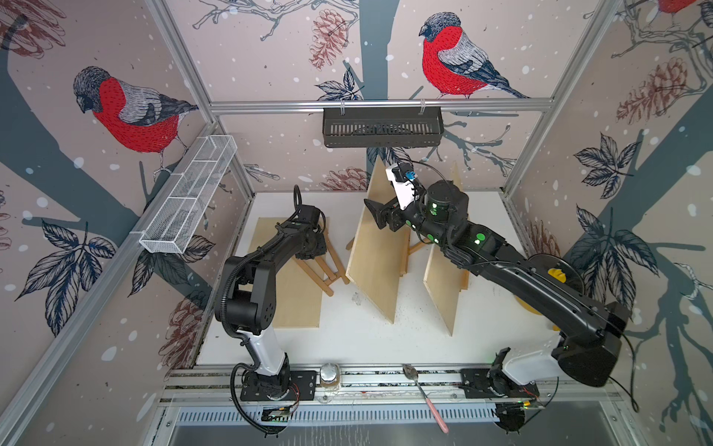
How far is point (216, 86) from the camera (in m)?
0.918
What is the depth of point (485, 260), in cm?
45.8
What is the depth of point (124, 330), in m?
0.654
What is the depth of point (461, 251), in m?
0.480
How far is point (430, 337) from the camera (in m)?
0.835
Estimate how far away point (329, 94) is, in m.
0.944
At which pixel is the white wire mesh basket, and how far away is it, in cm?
(172, 226), 72.0 cm
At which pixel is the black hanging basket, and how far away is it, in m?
(341, 129), 0.949 m
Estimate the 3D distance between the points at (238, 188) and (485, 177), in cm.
110.7
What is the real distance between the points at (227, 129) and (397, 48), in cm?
68.0
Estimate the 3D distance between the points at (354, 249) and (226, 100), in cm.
72.0
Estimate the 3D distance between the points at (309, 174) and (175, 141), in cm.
51.7
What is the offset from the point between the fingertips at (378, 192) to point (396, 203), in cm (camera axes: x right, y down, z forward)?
3.3, 3.1, -9.0
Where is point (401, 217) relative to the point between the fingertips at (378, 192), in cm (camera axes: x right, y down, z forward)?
4.7, 5.9, -7.6
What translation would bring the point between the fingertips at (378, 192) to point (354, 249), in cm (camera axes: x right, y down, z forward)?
-5.9, 13.9, 1.2
